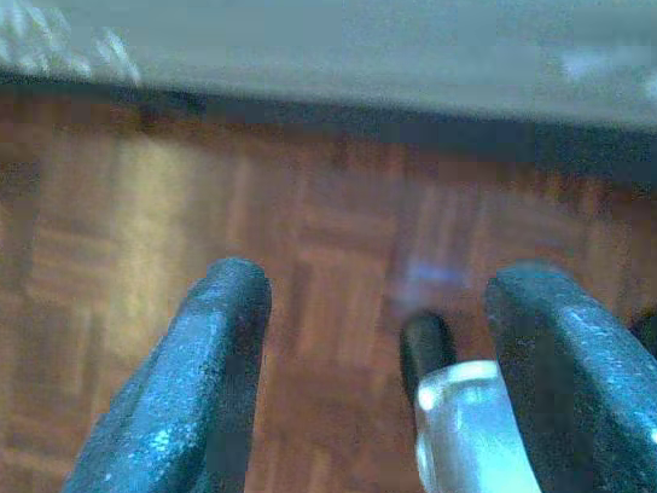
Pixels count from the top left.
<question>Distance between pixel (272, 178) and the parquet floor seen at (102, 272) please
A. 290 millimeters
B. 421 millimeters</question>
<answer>A</answer>
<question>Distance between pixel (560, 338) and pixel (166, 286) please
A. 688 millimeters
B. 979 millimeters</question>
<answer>A</answer>
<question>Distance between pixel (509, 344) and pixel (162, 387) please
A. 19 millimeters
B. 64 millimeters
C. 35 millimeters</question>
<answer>B</answer>
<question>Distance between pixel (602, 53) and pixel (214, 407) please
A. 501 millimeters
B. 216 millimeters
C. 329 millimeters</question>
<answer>C</answer>
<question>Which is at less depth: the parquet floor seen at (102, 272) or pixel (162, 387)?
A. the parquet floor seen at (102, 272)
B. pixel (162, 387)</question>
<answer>B</answer>
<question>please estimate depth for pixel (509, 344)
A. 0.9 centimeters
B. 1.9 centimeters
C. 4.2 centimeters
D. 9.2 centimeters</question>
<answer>D</answer>
